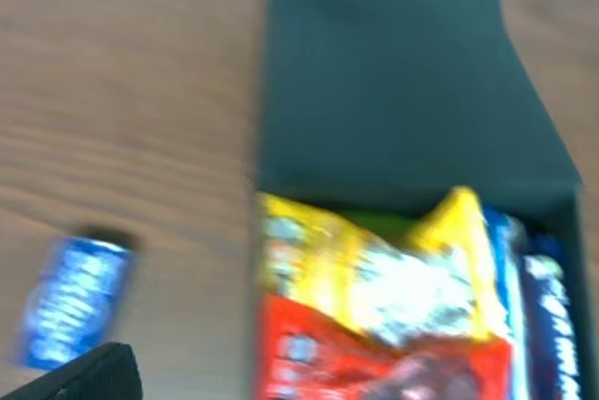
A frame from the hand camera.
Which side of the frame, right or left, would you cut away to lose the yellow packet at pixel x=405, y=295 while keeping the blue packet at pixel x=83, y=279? right
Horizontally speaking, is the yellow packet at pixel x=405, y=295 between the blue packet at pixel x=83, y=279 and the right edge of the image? yes
